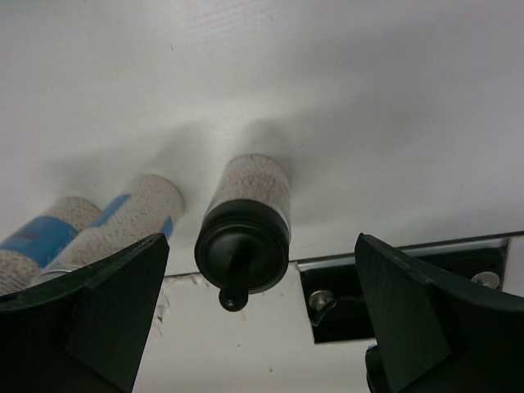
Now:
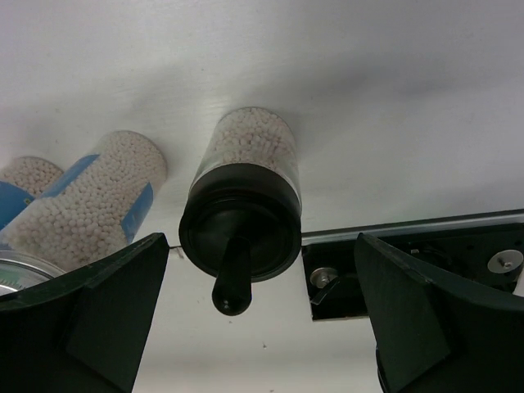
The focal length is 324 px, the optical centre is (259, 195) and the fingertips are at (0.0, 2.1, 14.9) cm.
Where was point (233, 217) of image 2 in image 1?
[235, 240]
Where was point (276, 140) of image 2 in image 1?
[271, 180]
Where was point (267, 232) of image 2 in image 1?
[262, 251]
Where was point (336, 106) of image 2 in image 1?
[322, 152]
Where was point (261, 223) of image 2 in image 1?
[257, 244]
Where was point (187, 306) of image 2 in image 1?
[200, 329]
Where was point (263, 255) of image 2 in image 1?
[259, 270]
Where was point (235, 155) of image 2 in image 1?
[239, 193]
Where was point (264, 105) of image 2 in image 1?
[263, 152]
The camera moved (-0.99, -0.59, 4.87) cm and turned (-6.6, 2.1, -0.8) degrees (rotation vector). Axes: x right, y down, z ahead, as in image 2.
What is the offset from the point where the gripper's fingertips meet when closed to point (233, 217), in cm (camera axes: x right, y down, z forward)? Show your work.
In image 1: (235, 240)
Lens distortion: small
Without the rotation = (235, 240) rotated by (6.6, -2.1, 0.8) degrees = (223, 202)
Parallax in y = 202 - 217 = -15 px
Pixels from centre = 202 - 195 = 7 px
Depth = (focal length · move down - pixels from centre · move ahead) / parallax = (324 · (-0.59) - 7 · 4.87) / (-15) = (-191.16 - 34.09) / (-15) = -225.25 / (-15) = 15.0 cm
Right of the camera = (x - centre x) · depth / focal length = (233 - 259) · 15.0 / 324 = -1.2 cm
Down from the camera = (y - centre y) · depth / focal length = (217 - 195) · 15.0 / 324 = 1.0 cm
From the fingertips = (right, down, depth) - fingertips = (-1.2, 1.0, 15.0) - (0.0, 2.1, 14.9) = (-1.2, -1.1, 0.1) cm
Would the fingertips close on that exact spot? maybe
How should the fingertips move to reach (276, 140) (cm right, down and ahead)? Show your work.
In image 1: (271, 180)
Lens distortion: small
Without the rotation = (271, 180) rotated by (6.6, -2.1, 0.8) degrees = (260, 142)
Parallax in x = 260 - 276 = -16 px
Pixels from centre = 260 - 259 = 1 px
Depth = (focal length · move right - pixels from centre · move ahead) / parallax = (324 · (-0.99) - 1 · 4.87) / (-16) = (-320.76 - 4.87) / (-16) = -325.63 / (-16) = 20.4 cm
Right of the camera = (x - centre x) · depth / focal length = (276 - 259) · 20.4 / 324 = 1.1 cm
Down from the camera = (y - centre y) · depth / focal length = (140 - 195) · 20.4 / 324 = -3.5 cm
From the fingertips = (right, down, depth) - fingertips = (1.1, -3.5, 20.4) - (0.0, 2.1, 14.9) = (1.1, -5.6, 5.5) cm
Would the fingertips close on that exact spot? no
